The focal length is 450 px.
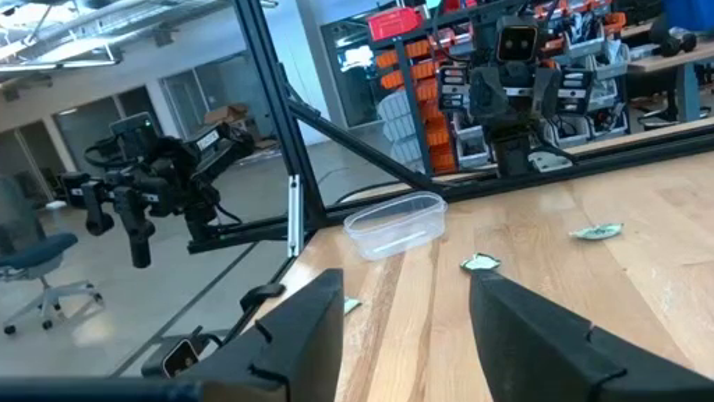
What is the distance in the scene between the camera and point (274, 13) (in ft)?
17.03

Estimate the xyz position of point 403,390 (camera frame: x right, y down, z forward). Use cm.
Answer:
(3.8, 15.2, 36.0)

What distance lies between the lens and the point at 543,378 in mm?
71

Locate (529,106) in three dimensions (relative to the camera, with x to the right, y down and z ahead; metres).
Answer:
(0.217, -0.118, 0.567)

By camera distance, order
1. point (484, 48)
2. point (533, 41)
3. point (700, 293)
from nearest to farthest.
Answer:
point (700, 293) → point (533, 41) → point (484, 48)

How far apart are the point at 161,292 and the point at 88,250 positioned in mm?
2240

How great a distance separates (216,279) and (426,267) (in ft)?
8.71

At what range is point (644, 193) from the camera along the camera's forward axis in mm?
577

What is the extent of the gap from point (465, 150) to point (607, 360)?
2.48 m

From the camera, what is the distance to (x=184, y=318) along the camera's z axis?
270.8 centimetres

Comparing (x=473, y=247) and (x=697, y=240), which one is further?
(x=473, y=247)

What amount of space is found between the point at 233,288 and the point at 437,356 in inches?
108.84

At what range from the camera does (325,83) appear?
5267mm

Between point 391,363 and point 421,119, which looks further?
point 421,119

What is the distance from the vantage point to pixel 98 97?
5146mm

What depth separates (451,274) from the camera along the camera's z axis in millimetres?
520

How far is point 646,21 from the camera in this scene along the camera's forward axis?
2.34 m

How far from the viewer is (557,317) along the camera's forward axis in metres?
0.08

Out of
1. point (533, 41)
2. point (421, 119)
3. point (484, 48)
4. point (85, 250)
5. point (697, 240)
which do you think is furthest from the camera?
point (85, 250)

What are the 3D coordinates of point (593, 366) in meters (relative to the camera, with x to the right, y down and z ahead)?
(0.032, 0.023, 0.060)

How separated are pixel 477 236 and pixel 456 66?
228 millimetres

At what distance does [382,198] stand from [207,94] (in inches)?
191.08

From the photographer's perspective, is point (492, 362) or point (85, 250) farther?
point (85, 250)
